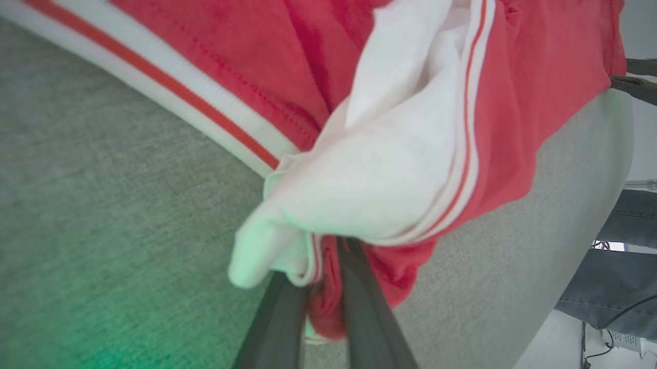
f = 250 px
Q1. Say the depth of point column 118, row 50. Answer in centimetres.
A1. About 6.2 cm from the camera.

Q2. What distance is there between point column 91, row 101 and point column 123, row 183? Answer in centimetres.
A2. Around 2.1 cm, point to point.

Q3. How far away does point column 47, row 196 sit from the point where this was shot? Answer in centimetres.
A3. Somewhere near 5.4 cm.

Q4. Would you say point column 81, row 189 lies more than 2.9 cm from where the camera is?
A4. Yes

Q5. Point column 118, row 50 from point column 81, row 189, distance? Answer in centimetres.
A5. Just about 3.6 cm.

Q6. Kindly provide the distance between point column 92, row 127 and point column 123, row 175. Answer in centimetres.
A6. Roughly 1.3 cm.

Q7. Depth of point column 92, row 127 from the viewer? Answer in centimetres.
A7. Its depth is about 5.9 cm.

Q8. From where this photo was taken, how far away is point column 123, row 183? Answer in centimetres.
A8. I'd say 6.3 cm.

